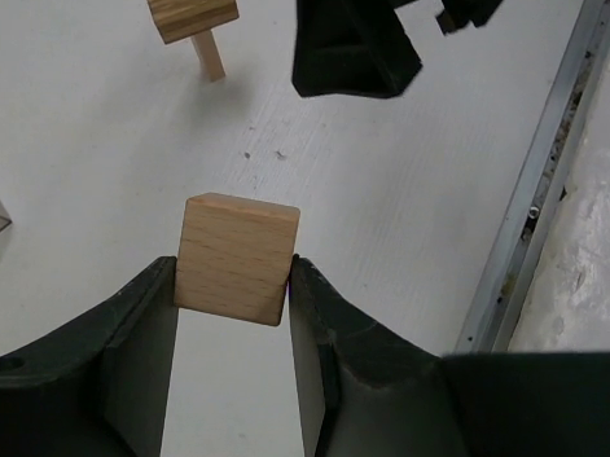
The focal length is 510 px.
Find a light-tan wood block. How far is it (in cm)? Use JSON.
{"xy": [237, 241], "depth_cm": 13.2}
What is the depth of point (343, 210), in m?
0.41
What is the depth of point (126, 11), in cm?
48.2
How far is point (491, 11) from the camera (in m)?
0.21
